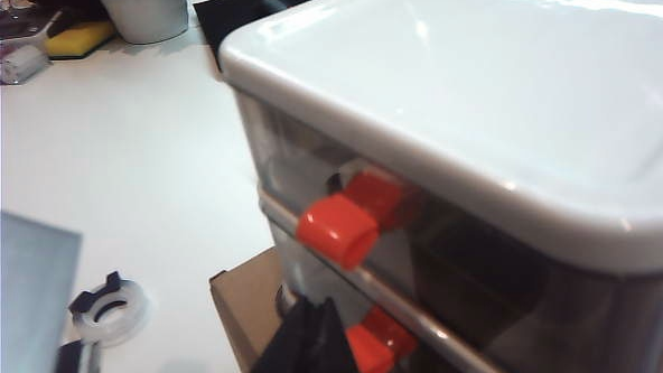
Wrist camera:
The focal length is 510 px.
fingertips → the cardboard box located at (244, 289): 194 millimeters
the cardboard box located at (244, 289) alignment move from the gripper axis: left by 58 millimeters, then down by 139 millimeters
